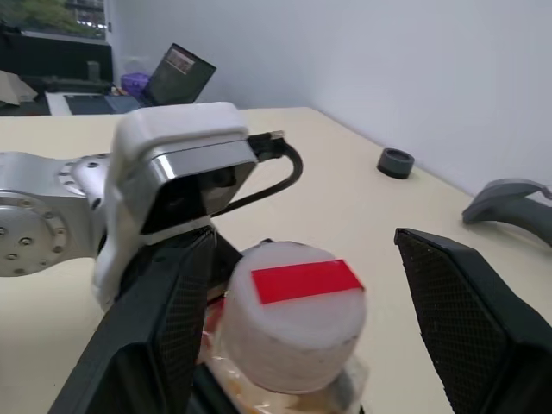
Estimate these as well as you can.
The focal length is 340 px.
* **distance from camera to the spot at [185, 123]:** 11.6cm
* **distant one of the spot at [84, 210], the spot at [283, 362]:** The spot at [84, 210]
* **range offset the spot at [45, 177] behind the spot at [149, 296]:** 11.6cm
* **the spot at [532, 390] or the spot at [442, 192] in front:** The spot at [532, 390]
* **distance the spot at [185, 123] to the spot at [149, 296]:** 6.8cm
* **dist the spot at [283, 362] to the spot at [532, 390]:** 5.5cm
